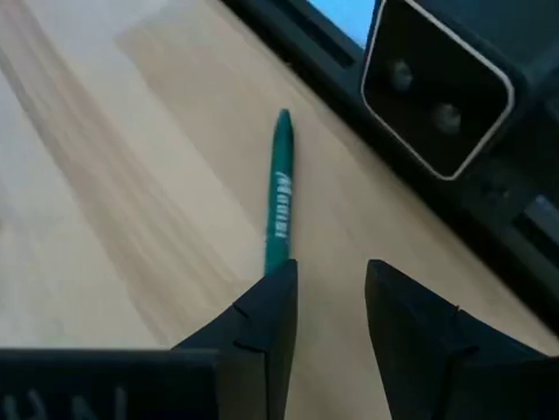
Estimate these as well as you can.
Seen from the camera, which is farther off, the surface at (390, 198) or the surface at (259, 287)?
The surface at (390, 198).
From this vantage point, how far off is the green crayon @ (277, 195)? Answer in m.
Around 0.130 meters.
For my depth test, please say which of the black frame rail @ (471, 222) and the surface at (400, 35) is the farther object.
The black frame rail @ (471, 222).
Please report the distance between the lens and the surface at (464, 372). Answer in m.
Around 0.054 meters.
